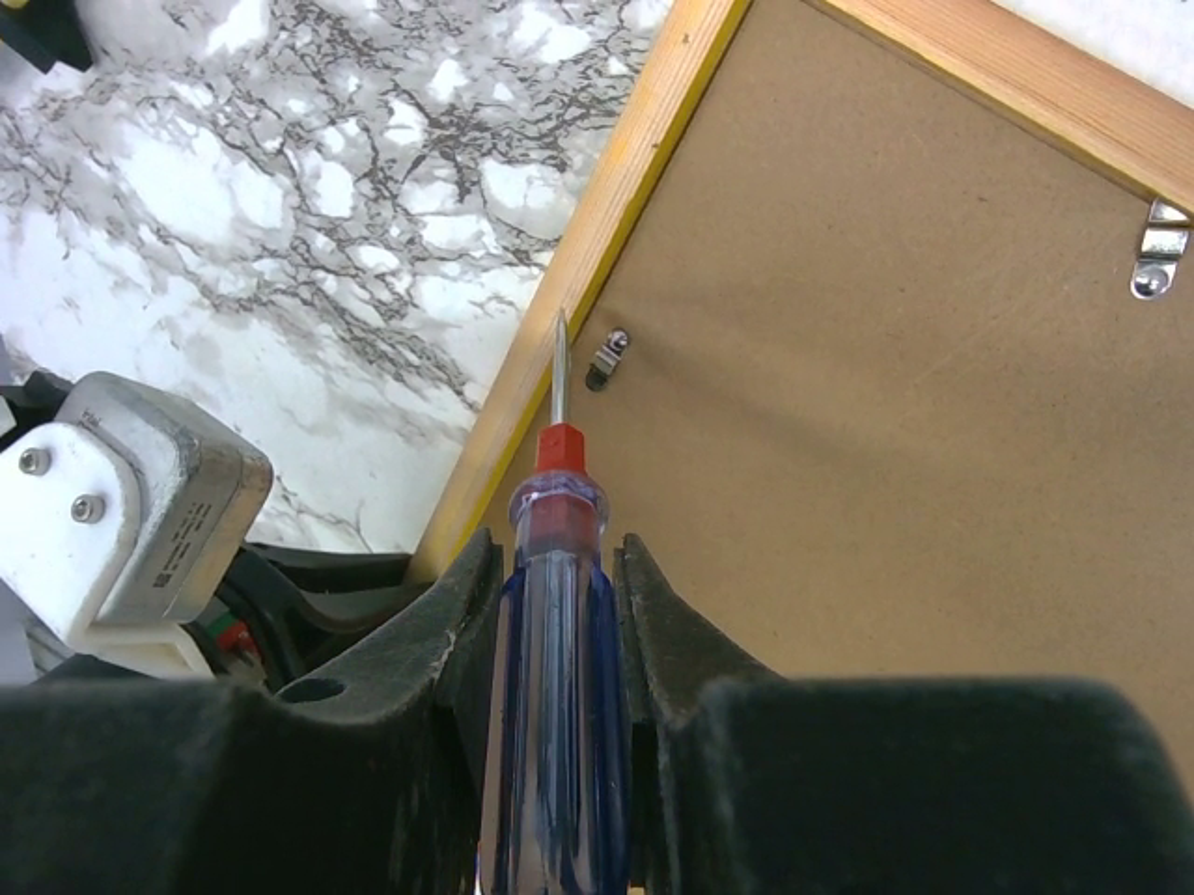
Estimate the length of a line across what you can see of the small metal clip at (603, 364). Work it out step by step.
Physical size ≈ 2.3 cm
Endpoints: (589, 389), (623, 331)
Size in the image = √((623 - 589)² + (389 - 331)²) = 67 px
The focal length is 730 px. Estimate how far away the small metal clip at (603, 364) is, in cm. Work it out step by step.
Depth = focal length · physical size / size in the image = 730 · 2.3 / 67 = 25.1 cm
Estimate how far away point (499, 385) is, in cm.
24.9
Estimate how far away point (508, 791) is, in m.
0.092
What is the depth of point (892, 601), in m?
0.214
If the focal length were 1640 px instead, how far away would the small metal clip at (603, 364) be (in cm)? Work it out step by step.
Depth = focal length · physical size / size in the image = 1640 · 2.3 / 67 = 56.3 cm
